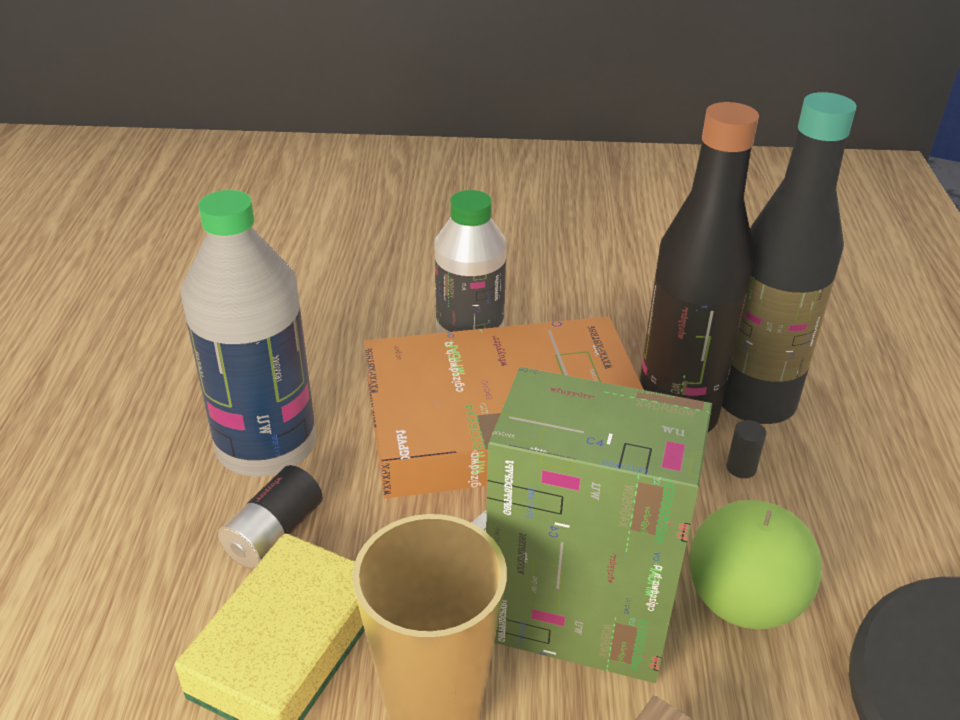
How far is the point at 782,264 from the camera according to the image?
0.628m

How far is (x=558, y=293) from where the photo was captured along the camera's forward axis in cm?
83.2

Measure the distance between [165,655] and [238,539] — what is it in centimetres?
7.5

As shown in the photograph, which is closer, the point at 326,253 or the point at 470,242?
the point at 470,242

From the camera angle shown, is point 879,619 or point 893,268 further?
point 893,268

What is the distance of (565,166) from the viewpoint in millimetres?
1005

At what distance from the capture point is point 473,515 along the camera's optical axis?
639mm

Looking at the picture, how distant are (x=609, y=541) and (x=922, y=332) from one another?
441 millimetres

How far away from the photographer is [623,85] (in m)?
1.008

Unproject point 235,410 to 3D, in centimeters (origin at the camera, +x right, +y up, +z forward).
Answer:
(-15.4, -3.2, 62.7)

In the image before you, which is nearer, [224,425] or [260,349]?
[260,349]

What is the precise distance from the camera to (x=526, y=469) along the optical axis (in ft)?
1.544

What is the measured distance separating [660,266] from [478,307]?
162 millimetres

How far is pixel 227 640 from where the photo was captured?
0.526m

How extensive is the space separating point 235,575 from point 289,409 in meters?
0.109

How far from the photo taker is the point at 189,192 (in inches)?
37.58

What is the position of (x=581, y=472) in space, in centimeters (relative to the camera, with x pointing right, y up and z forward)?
(4.7, -5.2, 46.2)
